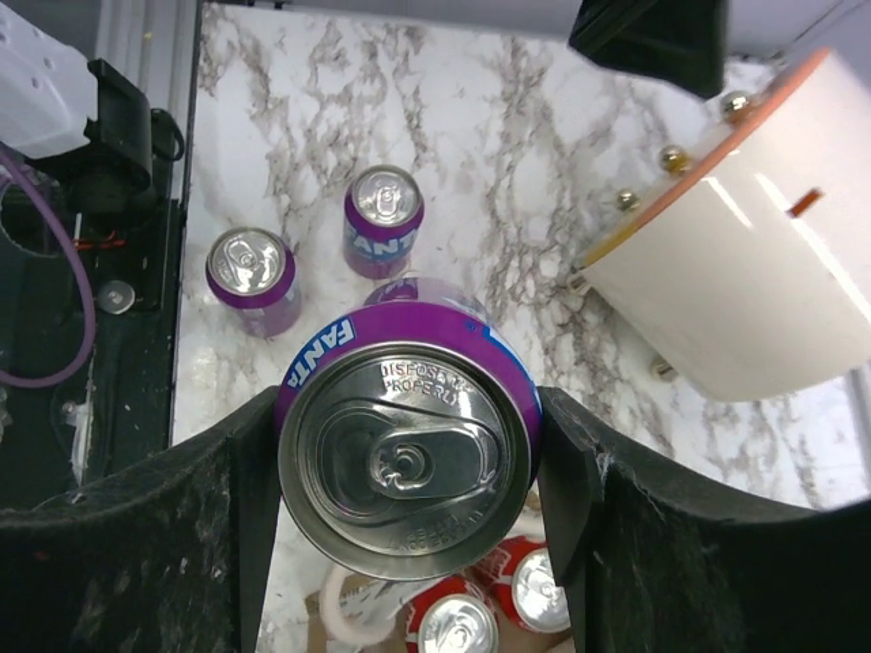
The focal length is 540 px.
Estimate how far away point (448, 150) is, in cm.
57.5
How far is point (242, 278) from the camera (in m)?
0.387
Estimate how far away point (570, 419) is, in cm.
11.4
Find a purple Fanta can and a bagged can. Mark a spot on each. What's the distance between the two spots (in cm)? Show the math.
Purple Fanta can: at (410, 408), depth ≈ 11.3 cm
Bagged can: at (452, 618), depth ≈ 35.4 cm
Offset across the image ≈ 17.6 cm
Depth offset = 35.4 - 11.3 = 24.1 cm
Distance = √(offset across the image² + depth offset²) = √(17.6² + 24.1²) = 29.8 cm
